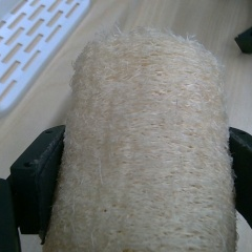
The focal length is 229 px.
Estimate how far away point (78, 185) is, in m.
0.057
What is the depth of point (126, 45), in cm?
6.5
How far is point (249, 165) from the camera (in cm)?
7.4
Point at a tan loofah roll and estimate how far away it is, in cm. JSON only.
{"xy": [149, 137], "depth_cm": 5.5}
